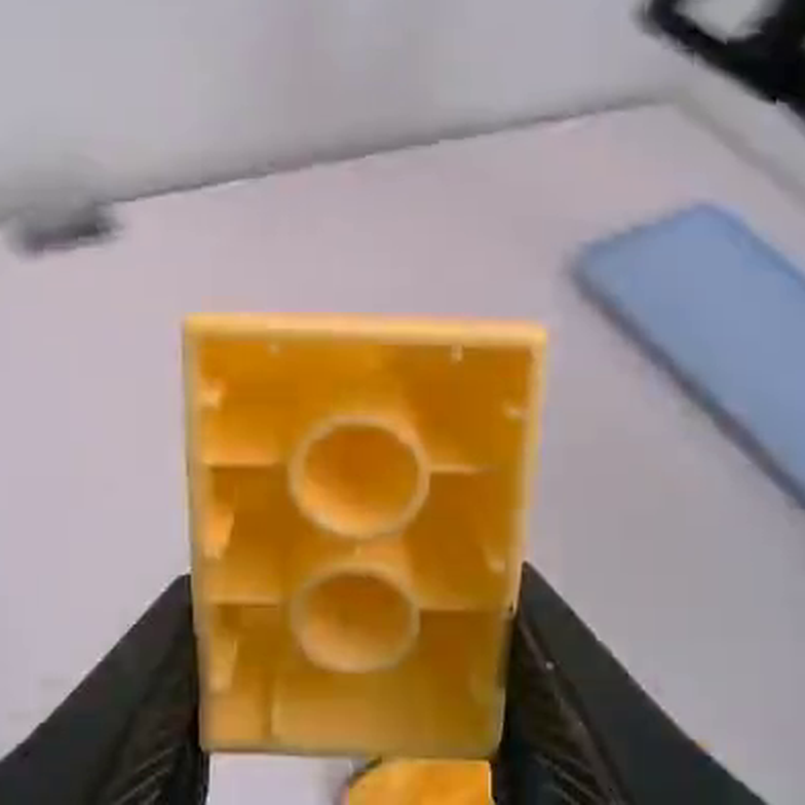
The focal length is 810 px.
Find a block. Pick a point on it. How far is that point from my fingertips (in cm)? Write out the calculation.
Where the fingertips would meet: at (354, 610), depth ~ 9.5 cm
Block: at (362, 450), depth ~ 7.6 cm
Ahead = object depth - fingertip depth = 7.6 - 9.5 = -1.9 cm
Right of the fingertips ~ 0.1 cm
Down from the fingertips ~ -2.2 cm
Distance = sqrt(ahead**2 + right**2 + down**2) = sqrt((-1.9)**2 + 0.1**2 + (-2.2)**2) = 2.9 cm
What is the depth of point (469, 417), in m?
0.07
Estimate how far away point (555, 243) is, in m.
0.69
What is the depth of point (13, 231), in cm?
49.6
